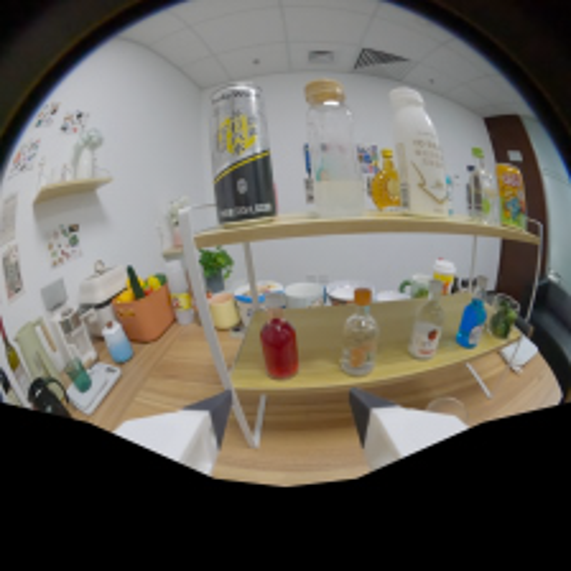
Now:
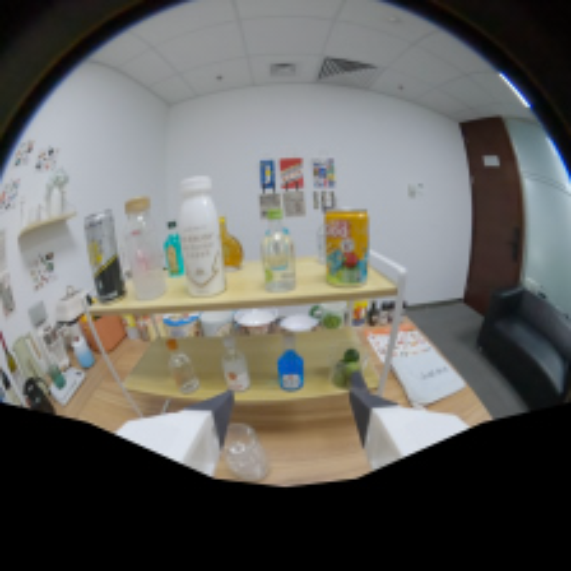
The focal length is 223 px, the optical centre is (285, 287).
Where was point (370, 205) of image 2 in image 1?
hidden
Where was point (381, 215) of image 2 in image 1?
hidden
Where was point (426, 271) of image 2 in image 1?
[464, 261]
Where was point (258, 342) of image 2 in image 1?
[401, 308]
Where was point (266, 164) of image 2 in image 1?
[310, 148]
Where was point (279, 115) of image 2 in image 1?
hidden
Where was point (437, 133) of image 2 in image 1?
[466, 127]
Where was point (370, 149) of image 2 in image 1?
hidden
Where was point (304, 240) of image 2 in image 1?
hidden
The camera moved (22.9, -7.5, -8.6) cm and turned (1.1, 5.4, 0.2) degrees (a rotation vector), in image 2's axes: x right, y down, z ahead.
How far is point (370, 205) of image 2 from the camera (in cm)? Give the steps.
In image 1: hidden, so can't triangulate
Depth by eye ≈ 195.9 cm
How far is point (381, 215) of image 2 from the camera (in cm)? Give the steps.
In image 1: hidden, so can't triangulate
Depth by eye ≈ 199.2 cm
